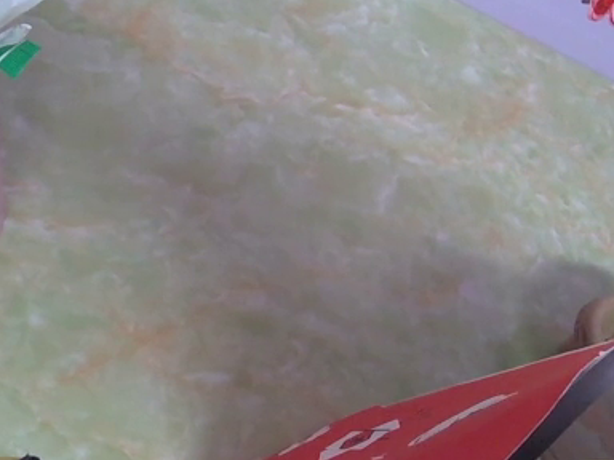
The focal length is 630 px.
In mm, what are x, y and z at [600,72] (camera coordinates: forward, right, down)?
(673, 310, -166)

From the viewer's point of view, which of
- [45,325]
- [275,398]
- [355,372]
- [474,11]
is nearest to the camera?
[45,325]

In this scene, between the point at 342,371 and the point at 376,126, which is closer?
the point at 342,371

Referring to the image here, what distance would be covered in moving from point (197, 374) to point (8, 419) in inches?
4.29

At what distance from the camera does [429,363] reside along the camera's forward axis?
45.3 centimetres

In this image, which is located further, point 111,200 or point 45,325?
point 111,200

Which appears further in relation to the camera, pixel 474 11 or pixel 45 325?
pixel 474 11

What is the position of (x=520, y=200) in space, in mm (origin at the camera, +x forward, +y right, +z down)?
(553, 186, -25)

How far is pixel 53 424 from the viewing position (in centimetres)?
34.4

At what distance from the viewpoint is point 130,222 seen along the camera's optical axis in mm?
410

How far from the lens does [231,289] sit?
417 millimetres

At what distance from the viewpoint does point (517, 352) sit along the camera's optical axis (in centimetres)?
48.7

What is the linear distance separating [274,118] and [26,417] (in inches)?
10.76

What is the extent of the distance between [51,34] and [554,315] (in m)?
0.442

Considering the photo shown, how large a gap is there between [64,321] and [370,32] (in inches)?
14.29

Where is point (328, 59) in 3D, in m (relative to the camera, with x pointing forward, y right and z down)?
(0.534, 0.018, -0.143)

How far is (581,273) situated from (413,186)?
6.75 inches

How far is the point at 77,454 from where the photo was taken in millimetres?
342

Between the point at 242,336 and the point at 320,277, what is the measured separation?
75 millimetres

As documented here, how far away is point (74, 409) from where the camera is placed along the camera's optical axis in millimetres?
351

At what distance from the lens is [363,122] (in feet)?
1.710

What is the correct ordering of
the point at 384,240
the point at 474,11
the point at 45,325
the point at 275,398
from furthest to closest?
the point at 474,11, the point at 384,240, the point at 275,398, the point at 45,325

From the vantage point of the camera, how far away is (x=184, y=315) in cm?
39.8
